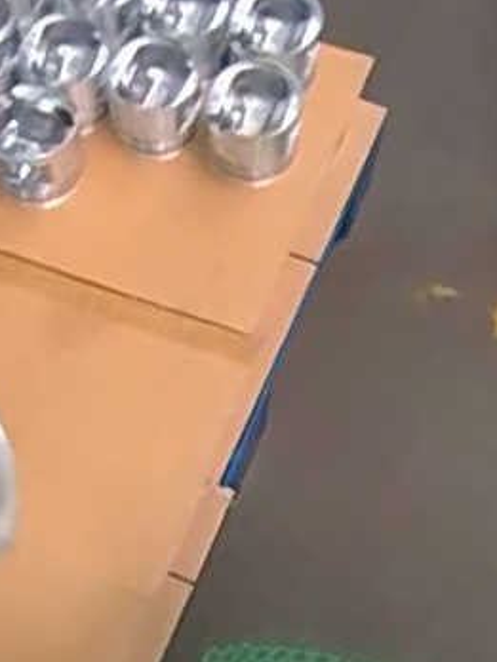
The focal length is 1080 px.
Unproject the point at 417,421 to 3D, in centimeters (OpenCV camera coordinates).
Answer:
(27.0, 14.7, 174.2)

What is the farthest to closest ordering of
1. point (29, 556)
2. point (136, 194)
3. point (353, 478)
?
point (353, 478) → point (136, 194) → point (29, 556)

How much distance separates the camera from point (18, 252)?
1289mm

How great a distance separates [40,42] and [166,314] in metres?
0.40

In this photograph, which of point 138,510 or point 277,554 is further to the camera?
point 277,554

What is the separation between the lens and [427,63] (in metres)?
1.92

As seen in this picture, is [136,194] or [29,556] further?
[136,194]

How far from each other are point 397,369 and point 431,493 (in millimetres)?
207

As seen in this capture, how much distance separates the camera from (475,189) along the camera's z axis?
5.754 ft

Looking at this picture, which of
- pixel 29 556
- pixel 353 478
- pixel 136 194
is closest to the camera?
pixel 29 556

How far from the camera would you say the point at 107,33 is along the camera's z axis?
1.38 m

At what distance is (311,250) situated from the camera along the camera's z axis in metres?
1.43

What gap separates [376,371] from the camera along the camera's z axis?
179.4 centimetres

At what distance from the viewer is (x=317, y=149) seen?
150.6 centimetres

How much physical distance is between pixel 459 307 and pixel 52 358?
2.355ft

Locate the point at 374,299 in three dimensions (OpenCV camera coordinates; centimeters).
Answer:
(20.4, -4.8, 180.7)

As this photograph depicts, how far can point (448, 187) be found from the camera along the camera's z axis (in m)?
1.79

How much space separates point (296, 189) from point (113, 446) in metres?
0.46

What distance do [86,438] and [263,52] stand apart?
0.51 m

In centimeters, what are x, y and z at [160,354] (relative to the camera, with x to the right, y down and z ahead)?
(-10.1, 2.8, 123.6)

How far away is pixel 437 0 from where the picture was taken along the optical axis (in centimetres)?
198.0

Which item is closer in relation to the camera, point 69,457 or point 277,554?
point 69,457

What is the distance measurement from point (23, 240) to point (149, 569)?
42.5 cm
